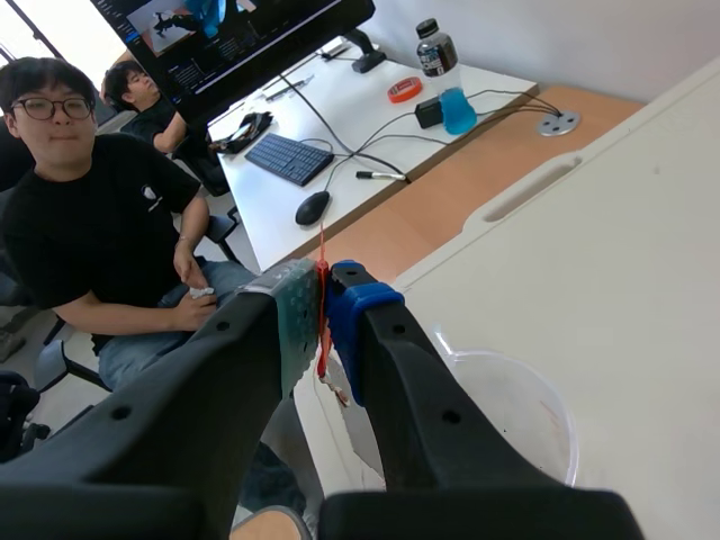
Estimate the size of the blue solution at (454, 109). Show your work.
Physical span ≈ 9.2 cm
Opposite edges: (445, 91), (466, 132)
Span in the image = √((466 − 445)² + (132 − 91)²) = 46 px
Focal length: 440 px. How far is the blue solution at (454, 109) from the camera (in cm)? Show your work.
Distance from the camera = focal length × physical span ÷ span in the image = 440 × 9.2 ÷ 46 = 88.0 cm
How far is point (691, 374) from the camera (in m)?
0.246
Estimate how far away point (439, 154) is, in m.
0.899
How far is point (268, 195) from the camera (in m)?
1.110
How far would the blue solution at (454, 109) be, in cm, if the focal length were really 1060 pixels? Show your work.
Distance from the camera = focal length × physical span ÷ span in the image = 1060 × 9.2 ÷ 46 = 212.0 cm
